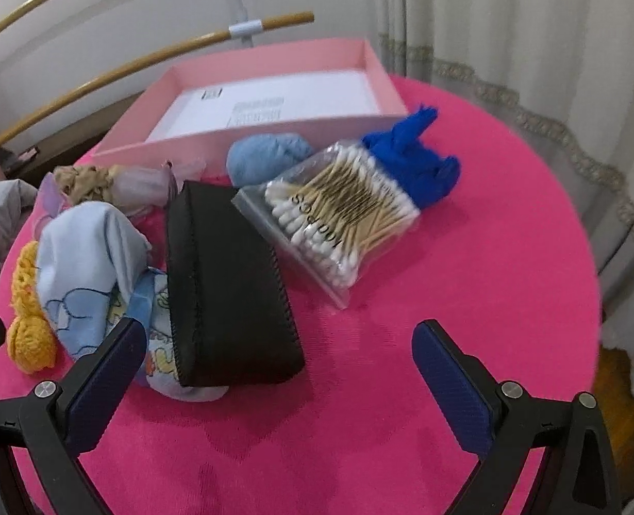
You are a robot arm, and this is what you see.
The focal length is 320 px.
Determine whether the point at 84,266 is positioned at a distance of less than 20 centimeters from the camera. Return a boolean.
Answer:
true
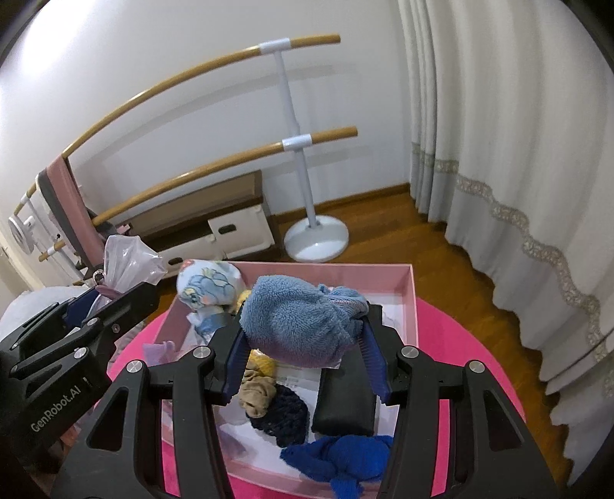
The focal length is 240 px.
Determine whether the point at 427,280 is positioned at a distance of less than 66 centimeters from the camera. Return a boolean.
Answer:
false
